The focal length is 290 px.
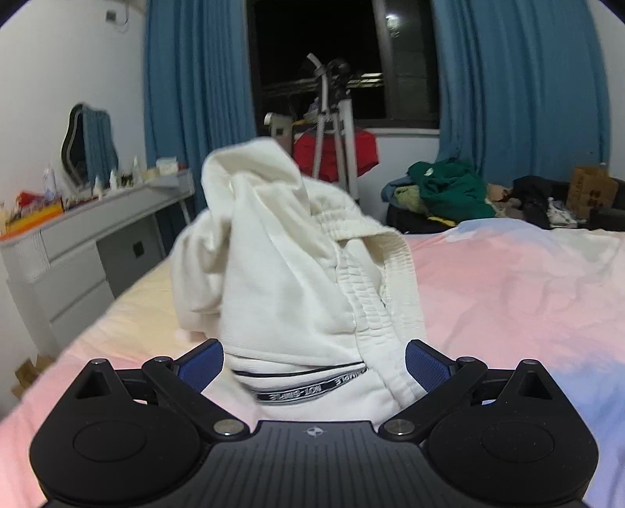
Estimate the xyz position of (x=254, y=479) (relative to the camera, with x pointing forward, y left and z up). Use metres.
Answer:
(0.045, 0.012, -0.039)

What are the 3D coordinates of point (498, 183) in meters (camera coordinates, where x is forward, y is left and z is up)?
(1.454, -1.073, 0.533)

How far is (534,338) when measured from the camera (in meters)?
0.26

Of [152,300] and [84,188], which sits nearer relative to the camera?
[152,300]

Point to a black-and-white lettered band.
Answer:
[313, 389]

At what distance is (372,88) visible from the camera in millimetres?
1595

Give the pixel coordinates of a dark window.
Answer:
[338,29]

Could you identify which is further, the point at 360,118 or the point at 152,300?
the point at 360,118

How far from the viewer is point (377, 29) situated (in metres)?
1.34

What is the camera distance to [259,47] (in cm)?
156.8

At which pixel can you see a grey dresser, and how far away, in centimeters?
(78, 250), 88.8 centimeters

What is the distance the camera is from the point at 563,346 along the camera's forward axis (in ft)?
0.77

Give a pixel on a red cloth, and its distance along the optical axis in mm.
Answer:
(363, 152), 1291 mm

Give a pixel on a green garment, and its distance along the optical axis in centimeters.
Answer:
(449, 192), 118.0 centimeters

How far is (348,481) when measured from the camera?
0.04m

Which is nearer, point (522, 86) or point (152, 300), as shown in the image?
point (152, 300)

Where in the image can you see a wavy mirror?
[88, 141]

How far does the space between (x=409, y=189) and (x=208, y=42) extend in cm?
160.6

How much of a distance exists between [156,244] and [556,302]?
86.27 inches

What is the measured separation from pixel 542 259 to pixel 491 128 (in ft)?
4.53

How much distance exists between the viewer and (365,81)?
1580 millimetres

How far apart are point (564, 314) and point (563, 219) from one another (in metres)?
1.28

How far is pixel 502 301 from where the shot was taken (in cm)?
32.7
